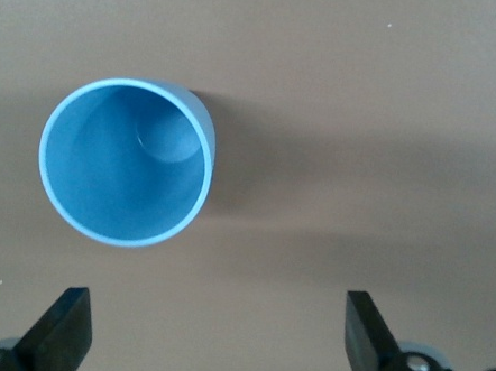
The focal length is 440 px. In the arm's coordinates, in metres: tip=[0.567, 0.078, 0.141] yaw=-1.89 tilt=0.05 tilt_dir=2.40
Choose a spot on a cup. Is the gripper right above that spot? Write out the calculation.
Cup: pixel (127, 147)
Spot straight below the gripper: (238, 192)
Offset right in the image: about -0.071 m
Offset up in the image: about 0.037 m
Image right, in the arm's axes = (cos(yaw), sin(yaw)) = (cos(-1.89), sin(-1.89)) = (-0.314, -0.949)
Image up, in the arm's axes = (-sin(yaw), cos(yaw)) = (0.949, -0.314)
Move = offset right * image right + offset up * image up = -0.071 * (-0.314, -0.949) + 0.037 * (0.949, -0.314) = (0.057, 0.056) m
Goal = tip + move = (0.567, 0.078) + (0.057, 0.056) = (0.624, 0.134) m
Distance to move = sqrt(0.057^2 + 0.056^2) = 0.080 m
Lined up (within 0.02 m)? 0.080 >= 0.02, so no
